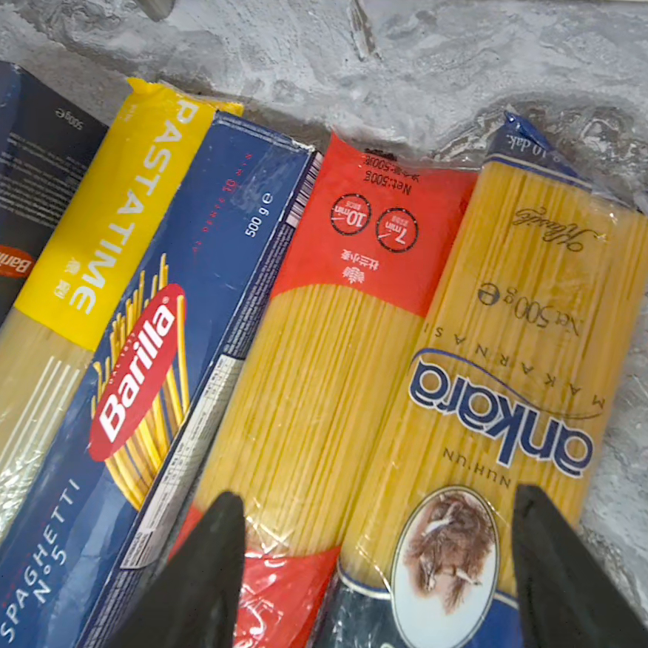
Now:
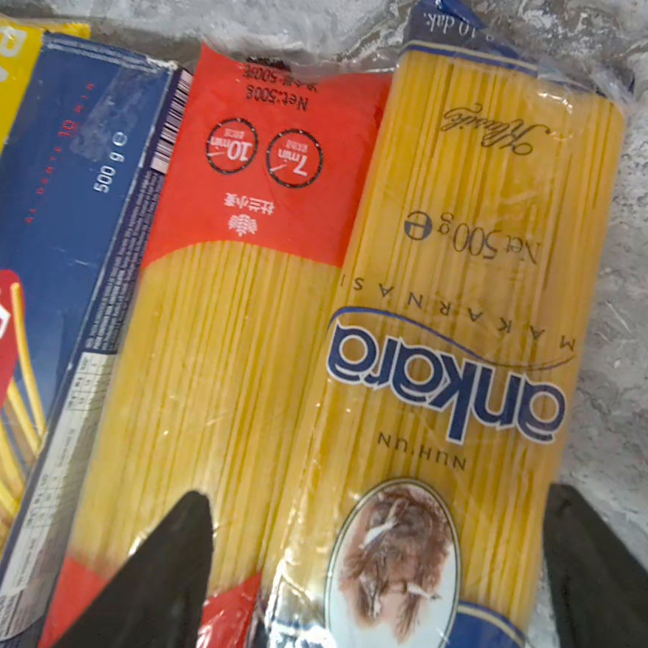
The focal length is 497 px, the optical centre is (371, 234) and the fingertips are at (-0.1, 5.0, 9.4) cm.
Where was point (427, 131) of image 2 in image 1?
[502, 223]
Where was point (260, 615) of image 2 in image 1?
[339, 575]
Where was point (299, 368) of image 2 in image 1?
[386, 389]
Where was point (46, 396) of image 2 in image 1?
[192, 383]
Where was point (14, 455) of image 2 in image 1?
[164, 424]
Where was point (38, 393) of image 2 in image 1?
[187, 379]
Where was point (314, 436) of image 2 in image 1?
[393, 443]
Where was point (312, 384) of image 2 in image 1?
[395, 403]
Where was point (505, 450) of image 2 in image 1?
[542, 477]
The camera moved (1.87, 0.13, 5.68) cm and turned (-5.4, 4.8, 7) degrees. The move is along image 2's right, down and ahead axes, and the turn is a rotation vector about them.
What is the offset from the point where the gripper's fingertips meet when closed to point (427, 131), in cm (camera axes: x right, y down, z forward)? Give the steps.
In image 1: (502, 223)
Lens distortion: small, but non-square pixels can throw off triangulation
Estimated depth ≈ 17.3 cm
Right of the camera ≈ 2.0 cm
Down from the camera ≈ -3.4 cm
Offset = (right, down, depth) − fingertips = (2.0, -3.4, 17.3) − (-0.1, 5.0, 9.4) = (2.1, -8.4, 7.9) cm
Between the fingers? no
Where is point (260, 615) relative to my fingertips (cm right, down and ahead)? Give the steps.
In image 1: (339, 575)
Lens distortion: small
Without the rotation = (339, 575) rotated by (5.4, -4.8, -7) degrees = (337, 515)
Shift in y = 515 − 615 = -100 px
Pixels from centre = 515 − 234 = 281 px
Depth = (focal length × move down − pixels from centre × move ahead) ÷ shift = (497 × 0.13 − 281 × 5.68) ÷ (-100) = (64.61 − 1596.08) ÷ (-100) = -1531.47 ÷ (-100) = 15.3 cm
Right of the camera ≈ -3.4 cm
Down from the camera ≈ 11.0 cm
Offset = (right, down, depth) − fingertips = (-3.4, 11.0, 15.3) − (-0.1, 5.0, 9.4) = (-3.3, 6.0, 5.9) cm
Between the fingers? no
